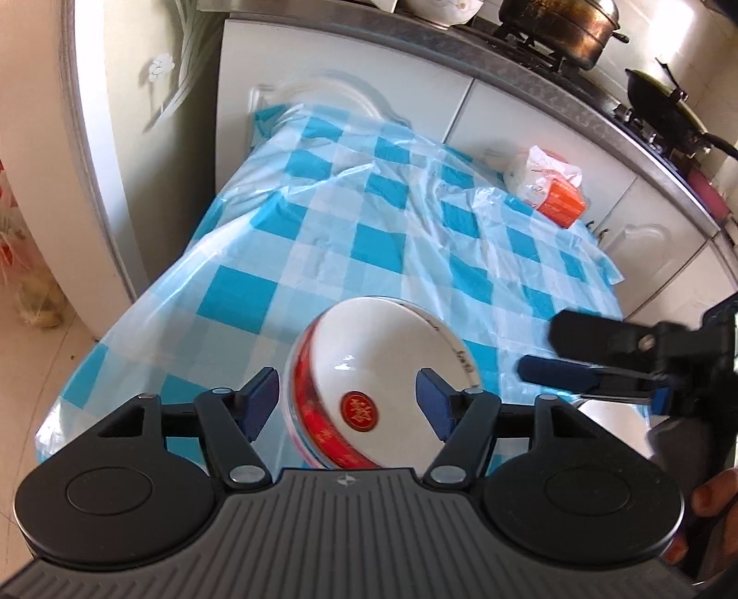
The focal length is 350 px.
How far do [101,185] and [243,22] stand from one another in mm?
306

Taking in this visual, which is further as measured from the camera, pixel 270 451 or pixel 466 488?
pixel 270 451

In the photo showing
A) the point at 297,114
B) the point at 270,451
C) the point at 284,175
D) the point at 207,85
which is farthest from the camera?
the point at 207,85

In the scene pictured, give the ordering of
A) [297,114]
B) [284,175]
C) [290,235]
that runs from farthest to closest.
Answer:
[297,114] > [284,175] > [290,235]

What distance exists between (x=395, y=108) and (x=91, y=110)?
422 millimetres

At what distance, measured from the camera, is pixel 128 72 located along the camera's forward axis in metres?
0.326

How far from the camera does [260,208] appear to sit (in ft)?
1.021

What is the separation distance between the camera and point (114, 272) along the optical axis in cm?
44.8

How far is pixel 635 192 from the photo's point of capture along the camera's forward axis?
0.486 metres

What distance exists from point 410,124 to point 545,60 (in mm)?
370

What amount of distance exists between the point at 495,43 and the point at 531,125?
0.511 feet

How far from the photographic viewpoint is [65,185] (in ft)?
1.029

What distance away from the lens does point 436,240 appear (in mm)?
364

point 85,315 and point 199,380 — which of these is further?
point 85,315

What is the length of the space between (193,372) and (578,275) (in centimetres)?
49.1

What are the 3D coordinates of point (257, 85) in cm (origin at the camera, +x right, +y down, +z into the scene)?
(-14.7, -32.3, 45.4)

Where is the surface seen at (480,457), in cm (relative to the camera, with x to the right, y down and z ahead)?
(2.8, 3.6, 6.5)

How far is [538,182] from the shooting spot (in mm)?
439

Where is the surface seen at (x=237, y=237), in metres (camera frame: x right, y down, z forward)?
(-0.100, -0.048, 0.291)

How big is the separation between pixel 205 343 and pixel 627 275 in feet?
3.001

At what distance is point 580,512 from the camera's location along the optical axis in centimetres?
4.1

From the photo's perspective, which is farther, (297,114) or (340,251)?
(297,114)

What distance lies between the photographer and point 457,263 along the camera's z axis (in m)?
0.349
